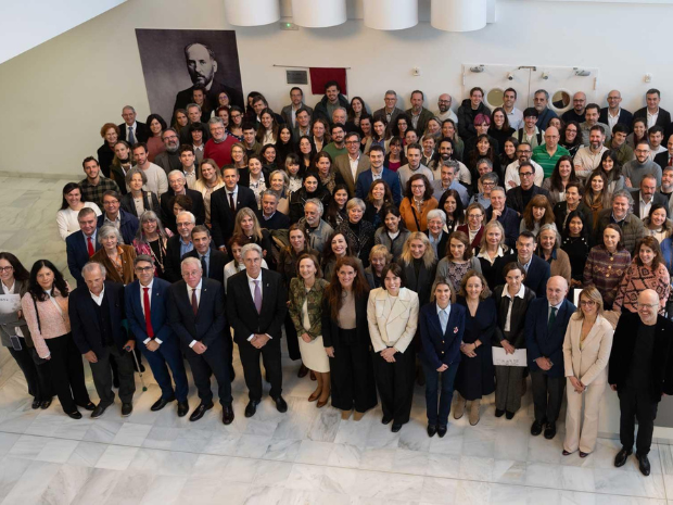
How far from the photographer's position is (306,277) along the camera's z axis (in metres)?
6.55

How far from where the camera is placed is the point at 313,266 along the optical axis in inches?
257

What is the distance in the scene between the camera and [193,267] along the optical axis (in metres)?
6.56

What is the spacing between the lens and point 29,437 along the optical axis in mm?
7204

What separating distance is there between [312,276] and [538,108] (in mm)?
5491

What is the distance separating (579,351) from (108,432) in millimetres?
4450

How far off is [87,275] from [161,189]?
8.57 feet

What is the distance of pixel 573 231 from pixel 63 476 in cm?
529

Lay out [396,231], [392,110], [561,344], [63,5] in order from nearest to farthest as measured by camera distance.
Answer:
[561,344], [396,231], [63,5], [392,110]

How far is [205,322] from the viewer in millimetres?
6829

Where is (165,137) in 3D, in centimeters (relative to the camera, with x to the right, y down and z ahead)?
(-215, -145, 937)

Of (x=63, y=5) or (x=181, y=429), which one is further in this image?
(x=63, y=5)

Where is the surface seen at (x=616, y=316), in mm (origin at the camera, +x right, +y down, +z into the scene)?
(2411, 552, 6327)

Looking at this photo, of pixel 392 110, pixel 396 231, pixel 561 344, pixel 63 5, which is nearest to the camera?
pixel 561 344

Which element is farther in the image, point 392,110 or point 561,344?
point 392,110

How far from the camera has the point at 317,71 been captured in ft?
38.4

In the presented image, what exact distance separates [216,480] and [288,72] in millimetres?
7191

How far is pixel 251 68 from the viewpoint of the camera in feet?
39.2

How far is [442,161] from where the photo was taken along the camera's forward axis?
8.94m

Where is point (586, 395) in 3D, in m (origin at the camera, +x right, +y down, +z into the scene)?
(2.13, 1.22, 6.24)

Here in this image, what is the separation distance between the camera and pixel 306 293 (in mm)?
6660

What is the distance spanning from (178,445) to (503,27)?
7.46 metres

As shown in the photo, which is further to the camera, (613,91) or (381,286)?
(613,91)
